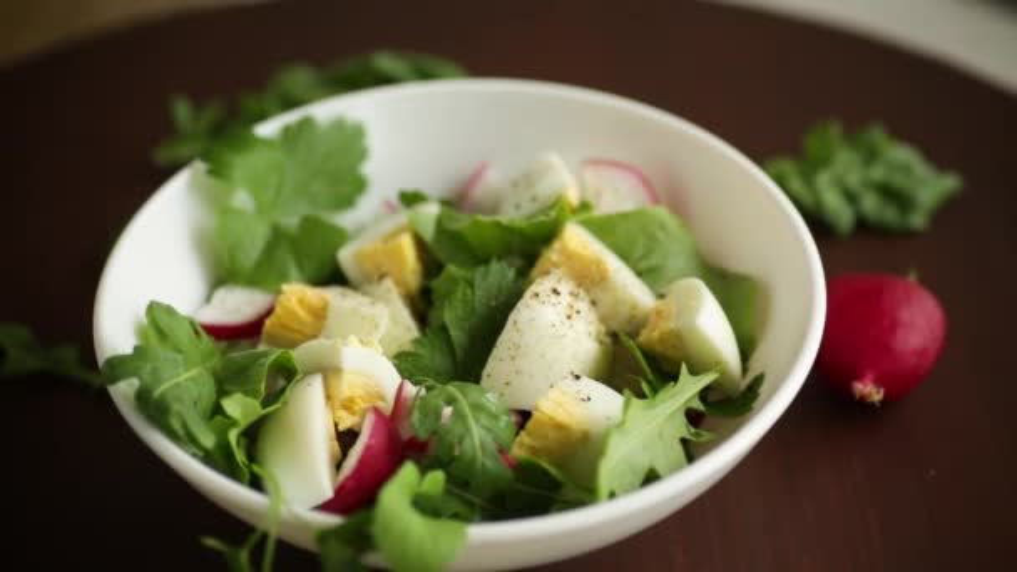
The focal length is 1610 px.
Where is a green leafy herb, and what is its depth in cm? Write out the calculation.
Pixel: (290, 96)
Opposite edges: (153, 153), (457, 66)
Apparent size = √((457 − 153)² + (153 − 66)²) = 316 px
Actual size ≈ 10.7 cm
Depth = focal length × actual size ÷ apparent size = 1610 × 10.7 ÷ 316 = 54.5 cm
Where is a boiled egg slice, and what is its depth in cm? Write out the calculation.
Pixel: (546, 342)
Opposite edges: (499, 395), (587, 296)
Apparent size = √((587 − 499)² + (395 − 296)²) = 132 px
Actual size ≈ 3.3 cm
Depth = focal length × actual size ÷ apparent size = 1610 × 3.3 ÷ 132 = 40.2 cm
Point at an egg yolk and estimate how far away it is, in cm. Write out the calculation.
Pixel: (554, 429)
Opposite edges: (526, 455), (579, 403)
Apparent size = √((579 − 526)² + (455 − 403)²) = 74 px
Actual size ≈ 1.7 cm
Depth = focal length × actual size ÷ apparent size = 1610 × 1.7 ÷ 74 = 37.0 cm
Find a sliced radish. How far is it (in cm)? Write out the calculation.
Pixel: (367, 465)
Opposite edges: (340, 514), (390, 422)
Apparent size = √((390 − 340)² + (514 − 422)²) = 105 px
Actual size ≈ 2.4 cm
Depth = focal length × actual size ÷ apparent size = 1610 × 2.4 ÷ 105 = 36.8 cm
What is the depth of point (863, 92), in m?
0.566
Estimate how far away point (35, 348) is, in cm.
46.2
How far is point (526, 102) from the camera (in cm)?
47.8
